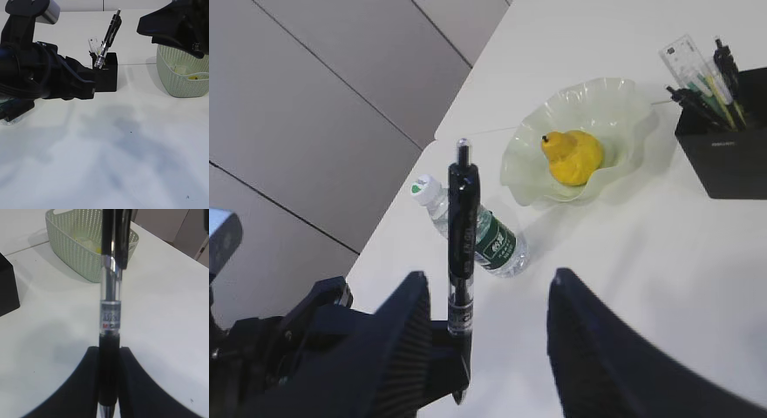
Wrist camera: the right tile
- Lateral offset direction of the pear at (571, 157) relative to the TCP: left or right? Answer in a sentence.
- To reach the pear at (571, 157), the hand has to go right.
- How much more forward travel do the fingers need to be level with the pear at (571, 157) (millimeters)? A rough figure will do. Answer in a sentence.
- Ignoring sideways offset, the pear at (571, 157) is ahead of the fingertips along the gripper's axis by 411mm.
